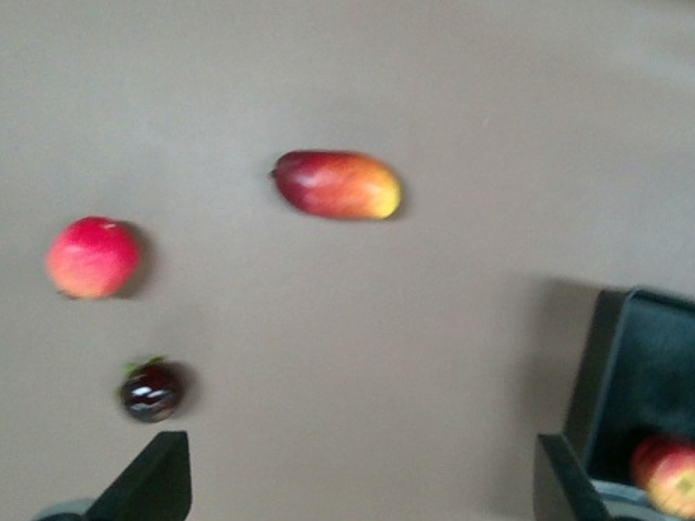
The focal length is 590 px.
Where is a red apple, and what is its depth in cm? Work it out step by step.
Position in the image: (680, 473)
Endpoints: (663, 510), (688, 443)
Size in pixels = sqrt((688 - 663)**2 + (510 - 443)**2) = 72 px
Real size ~ 6.5 cm
Distance = focal length * real size / size in pixels = 590 * 6.5 / 72 = 53.3 cm
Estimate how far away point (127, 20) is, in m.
0.600
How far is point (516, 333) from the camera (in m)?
0.592
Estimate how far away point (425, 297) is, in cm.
59.5
